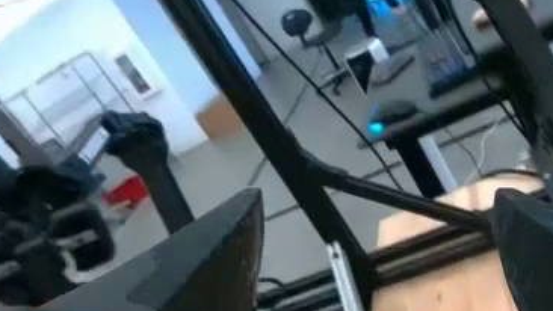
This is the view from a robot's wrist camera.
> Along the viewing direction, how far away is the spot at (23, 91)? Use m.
about 5.40 m
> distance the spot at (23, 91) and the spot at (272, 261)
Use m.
about 3.87 m
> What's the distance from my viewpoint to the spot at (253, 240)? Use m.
about 0.10 m
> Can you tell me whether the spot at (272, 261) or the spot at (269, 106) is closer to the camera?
the spot at (269, 106)
